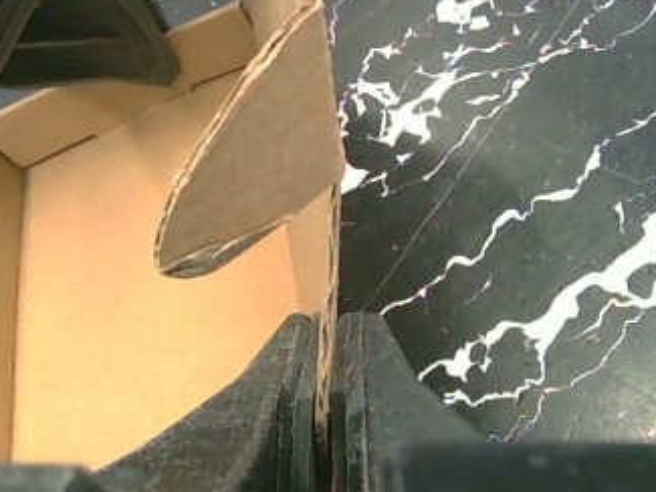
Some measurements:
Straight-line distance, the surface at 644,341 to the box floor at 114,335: 0.189m.
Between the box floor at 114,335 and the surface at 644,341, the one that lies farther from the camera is the box floor at 114,335.
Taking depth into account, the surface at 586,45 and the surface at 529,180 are 0.058m apart.
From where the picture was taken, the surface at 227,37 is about 0.322m away.
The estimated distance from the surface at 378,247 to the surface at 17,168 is 0.172m.
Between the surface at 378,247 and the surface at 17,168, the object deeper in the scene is the surface at 17,168.
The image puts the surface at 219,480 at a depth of 0.073m.
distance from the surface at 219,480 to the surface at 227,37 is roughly 0.272m
